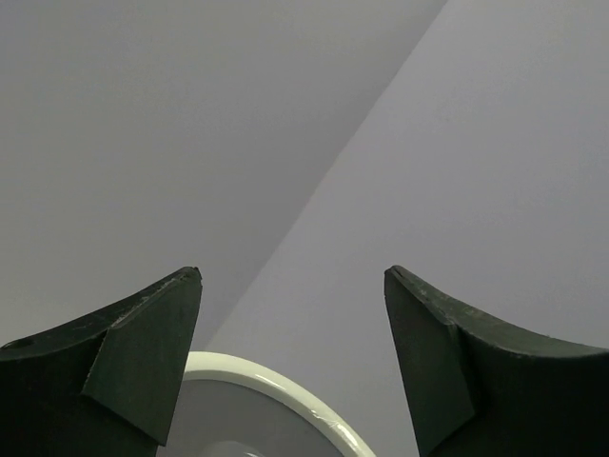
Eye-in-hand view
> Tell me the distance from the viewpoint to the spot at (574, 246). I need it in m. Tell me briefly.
About 0.410 metres.
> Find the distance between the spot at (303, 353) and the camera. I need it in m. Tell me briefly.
About 0.553 metres from the camera.
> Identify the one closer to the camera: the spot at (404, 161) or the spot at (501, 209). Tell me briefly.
the spot at (501, 209)
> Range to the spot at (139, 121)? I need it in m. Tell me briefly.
Estimated at 0.385 metres.
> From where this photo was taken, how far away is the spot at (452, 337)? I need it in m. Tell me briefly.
Maybe 0.085 metres.
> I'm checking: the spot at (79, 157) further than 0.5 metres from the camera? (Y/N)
N
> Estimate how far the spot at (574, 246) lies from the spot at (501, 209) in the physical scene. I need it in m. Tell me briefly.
It's about 0.085 metres.
